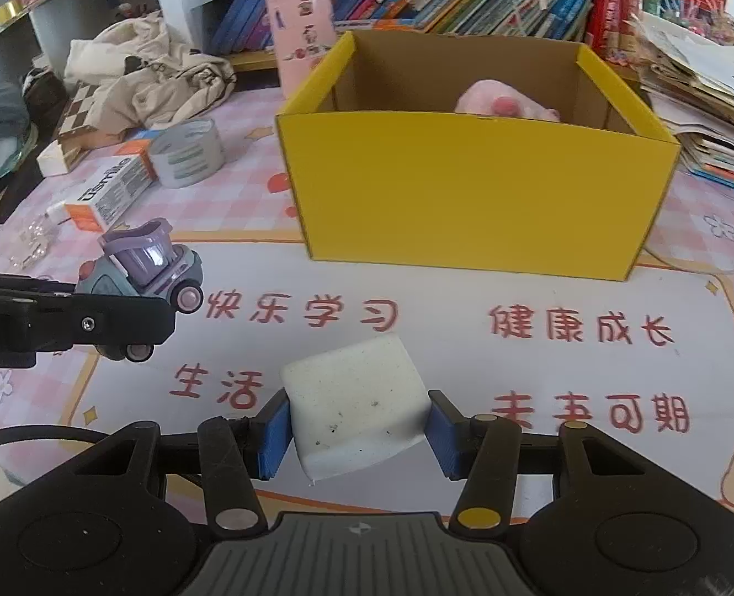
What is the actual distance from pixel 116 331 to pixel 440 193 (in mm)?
190

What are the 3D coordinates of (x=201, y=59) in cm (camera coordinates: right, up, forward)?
(-24.5, 35.8, 50.9)

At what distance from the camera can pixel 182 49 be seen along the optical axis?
20.05 inches

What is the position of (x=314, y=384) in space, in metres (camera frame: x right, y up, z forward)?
(-0.018, -0.030, 0.141)

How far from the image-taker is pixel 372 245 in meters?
0.28

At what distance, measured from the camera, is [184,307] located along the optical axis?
6.32 inches

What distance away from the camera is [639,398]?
0.21m

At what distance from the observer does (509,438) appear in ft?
0.28

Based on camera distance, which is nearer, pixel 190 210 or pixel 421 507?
pixel 421 507

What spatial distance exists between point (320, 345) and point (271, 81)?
519mm

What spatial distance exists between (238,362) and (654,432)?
266 millimetres

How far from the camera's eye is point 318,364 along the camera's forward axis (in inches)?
5.76

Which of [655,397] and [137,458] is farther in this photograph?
[655,397]

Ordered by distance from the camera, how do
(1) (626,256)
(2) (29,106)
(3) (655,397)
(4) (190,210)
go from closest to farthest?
(3) (655,397), (1) (626,256), (4) (190,210), (2) (29,106)

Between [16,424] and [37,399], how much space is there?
2.9cm

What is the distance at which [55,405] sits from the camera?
0.24m

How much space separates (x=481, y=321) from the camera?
0.854 feet

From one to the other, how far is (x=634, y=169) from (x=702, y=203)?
243 millimetres

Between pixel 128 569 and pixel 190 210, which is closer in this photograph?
pixel 128 569

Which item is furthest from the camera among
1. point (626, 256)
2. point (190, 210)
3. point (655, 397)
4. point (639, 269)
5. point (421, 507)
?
point (190, 210)

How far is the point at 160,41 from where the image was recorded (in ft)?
1.57

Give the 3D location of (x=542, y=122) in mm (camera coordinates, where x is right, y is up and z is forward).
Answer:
(94, 93, 192)

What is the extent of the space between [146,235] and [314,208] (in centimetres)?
13.4
